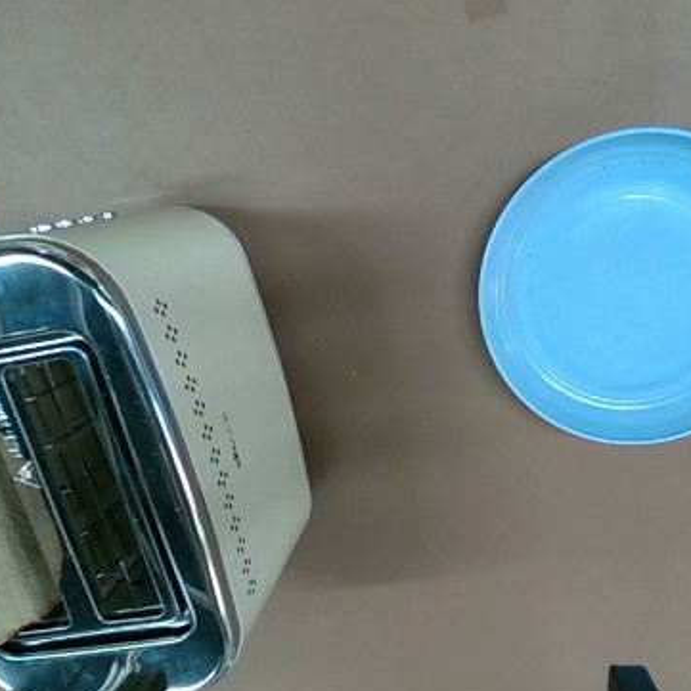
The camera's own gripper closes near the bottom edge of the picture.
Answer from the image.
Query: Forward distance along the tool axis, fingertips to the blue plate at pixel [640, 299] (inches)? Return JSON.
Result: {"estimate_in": 12.7}
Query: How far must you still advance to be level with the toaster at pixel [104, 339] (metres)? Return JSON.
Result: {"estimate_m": 0.171}
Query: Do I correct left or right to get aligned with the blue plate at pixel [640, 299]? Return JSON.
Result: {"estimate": "right"}
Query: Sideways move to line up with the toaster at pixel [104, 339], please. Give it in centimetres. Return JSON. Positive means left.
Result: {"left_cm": 13.9}
